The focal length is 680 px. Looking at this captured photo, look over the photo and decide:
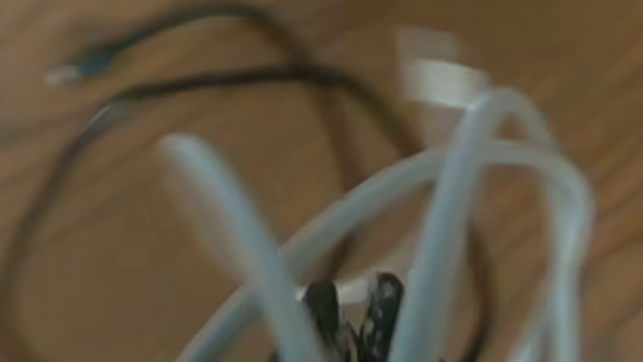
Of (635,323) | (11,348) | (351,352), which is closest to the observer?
(351,352)

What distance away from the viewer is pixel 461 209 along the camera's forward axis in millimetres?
305

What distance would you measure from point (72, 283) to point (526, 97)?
9.09 inches

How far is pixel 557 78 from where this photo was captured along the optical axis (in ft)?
1.01

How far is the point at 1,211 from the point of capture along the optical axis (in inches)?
13.61

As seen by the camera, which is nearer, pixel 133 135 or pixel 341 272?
pixel 341 272

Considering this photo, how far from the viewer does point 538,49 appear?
311mm

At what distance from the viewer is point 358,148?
31.9cm

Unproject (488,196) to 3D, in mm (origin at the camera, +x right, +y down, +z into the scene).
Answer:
(75, 7, 307)

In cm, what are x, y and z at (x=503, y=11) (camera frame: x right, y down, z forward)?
(8.7, -8.1, 31.6)

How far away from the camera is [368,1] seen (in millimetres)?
328

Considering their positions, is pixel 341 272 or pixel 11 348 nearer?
pixel 341 272

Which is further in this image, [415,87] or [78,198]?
[78,198]

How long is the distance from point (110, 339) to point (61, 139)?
0.10 meters

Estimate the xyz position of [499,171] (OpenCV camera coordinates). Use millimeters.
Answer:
(80, -5, 307)

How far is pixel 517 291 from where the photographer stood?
11.83 inches

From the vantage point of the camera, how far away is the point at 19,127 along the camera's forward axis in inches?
13.78

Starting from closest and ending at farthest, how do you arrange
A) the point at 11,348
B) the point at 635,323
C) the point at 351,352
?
the point at 351,352, the point at 635,323, the point at 11,348

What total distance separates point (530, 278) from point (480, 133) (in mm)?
67

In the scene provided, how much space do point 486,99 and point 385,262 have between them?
8.7cm

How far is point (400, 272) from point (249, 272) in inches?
2.70

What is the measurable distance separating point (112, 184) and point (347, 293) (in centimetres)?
12.6

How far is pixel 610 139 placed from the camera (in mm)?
301
